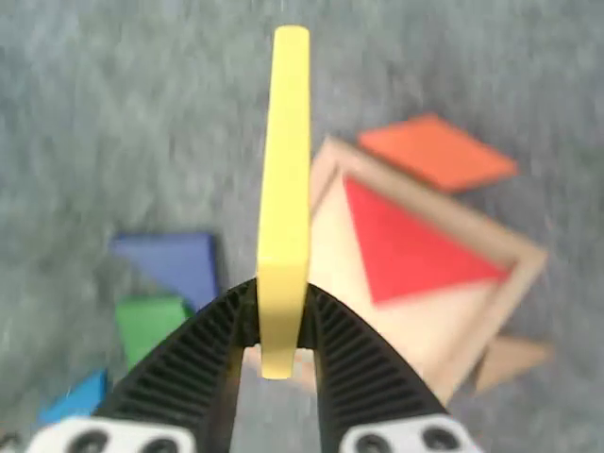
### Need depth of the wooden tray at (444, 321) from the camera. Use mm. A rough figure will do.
222 millimetres

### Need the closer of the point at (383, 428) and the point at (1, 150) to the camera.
The point at (383, 428)

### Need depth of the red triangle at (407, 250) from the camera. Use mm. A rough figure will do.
207 millimetres

